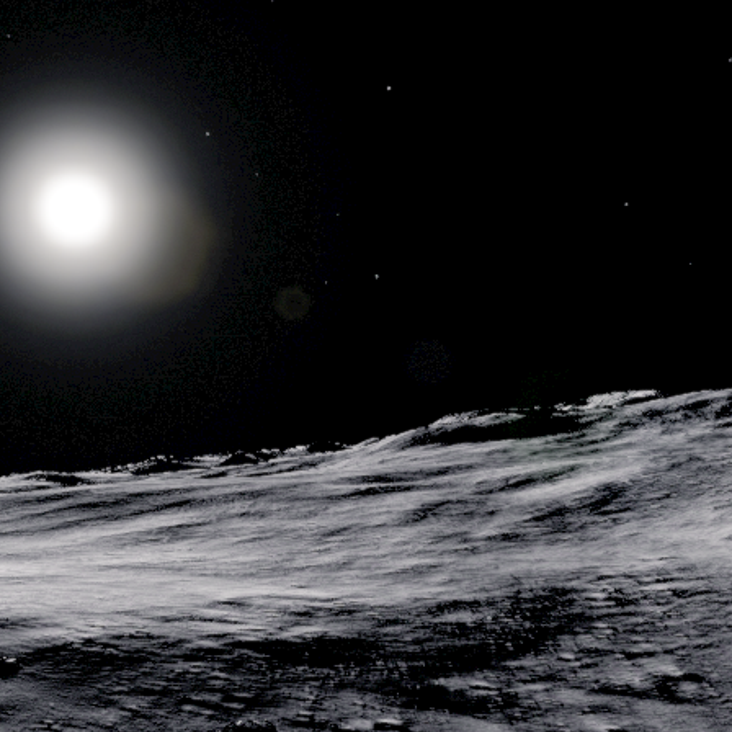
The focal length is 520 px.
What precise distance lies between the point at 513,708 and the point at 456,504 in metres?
46.8

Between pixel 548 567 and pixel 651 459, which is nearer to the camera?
pixel 548 567

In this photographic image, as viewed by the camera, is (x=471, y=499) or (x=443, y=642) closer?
(x=443, y=642)

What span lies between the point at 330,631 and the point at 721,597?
62.5ft

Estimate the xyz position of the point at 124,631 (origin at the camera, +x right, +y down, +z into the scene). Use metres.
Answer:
(-8.44, 9.26, 18.69)

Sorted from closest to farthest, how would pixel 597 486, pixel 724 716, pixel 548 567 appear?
pixel 724 716 < pixel 548 567 < pixel 597 486

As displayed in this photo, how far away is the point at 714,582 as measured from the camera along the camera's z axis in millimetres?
28621

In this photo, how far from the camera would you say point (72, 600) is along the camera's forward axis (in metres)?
22.1

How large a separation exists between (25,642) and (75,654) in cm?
175

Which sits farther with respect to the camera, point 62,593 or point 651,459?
point 651,459

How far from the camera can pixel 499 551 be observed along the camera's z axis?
1502 inches

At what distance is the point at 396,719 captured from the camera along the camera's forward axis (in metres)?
15.0

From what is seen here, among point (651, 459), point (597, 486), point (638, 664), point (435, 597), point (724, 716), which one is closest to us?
point (724, 716)

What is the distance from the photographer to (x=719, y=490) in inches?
2050

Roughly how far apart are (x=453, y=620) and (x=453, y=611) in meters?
1.37

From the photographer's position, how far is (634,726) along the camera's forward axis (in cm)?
1587

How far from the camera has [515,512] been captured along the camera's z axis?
54.8 meters

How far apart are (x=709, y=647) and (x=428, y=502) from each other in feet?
146

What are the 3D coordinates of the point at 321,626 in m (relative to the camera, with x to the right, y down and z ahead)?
(-1.90, 10.74, 22.32)

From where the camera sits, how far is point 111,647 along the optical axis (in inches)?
673

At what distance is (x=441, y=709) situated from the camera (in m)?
16.0

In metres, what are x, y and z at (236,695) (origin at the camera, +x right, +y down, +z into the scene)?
(-3.67, 9.20, 15.21)

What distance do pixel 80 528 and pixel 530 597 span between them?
60502mm
